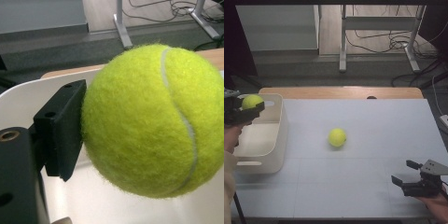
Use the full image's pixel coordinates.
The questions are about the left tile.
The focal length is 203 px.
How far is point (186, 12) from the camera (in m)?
2.07
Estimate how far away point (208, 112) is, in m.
0.08
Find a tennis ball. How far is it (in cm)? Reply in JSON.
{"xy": [159, 119], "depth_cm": 7.4}
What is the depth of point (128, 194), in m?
0.26
